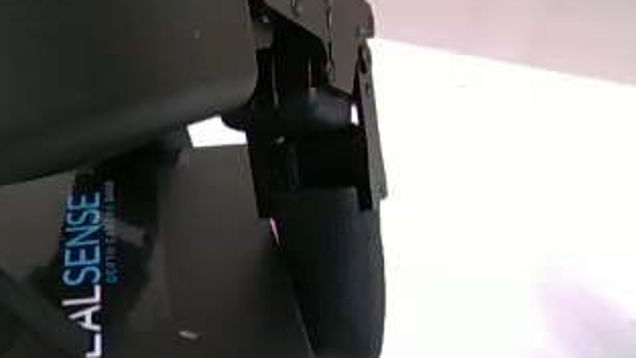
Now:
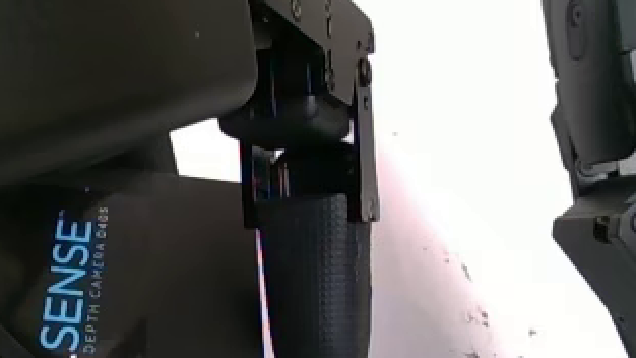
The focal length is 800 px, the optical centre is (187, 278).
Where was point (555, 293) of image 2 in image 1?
out of view
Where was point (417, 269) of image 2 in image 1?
out of view
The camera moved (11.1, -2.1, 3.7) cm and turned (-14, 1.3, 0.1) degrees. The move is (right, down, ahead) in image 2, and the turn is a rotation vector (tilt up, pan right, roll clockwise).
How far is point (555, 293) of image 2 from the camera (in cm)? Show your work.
In image 1: out of view, so can't triangulate
Depth ≈ 30.6 cm
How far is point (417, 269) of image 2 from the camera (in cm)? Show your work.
In image 1: out of view, so can't triangulate
Depth ≈ 29.9 cm
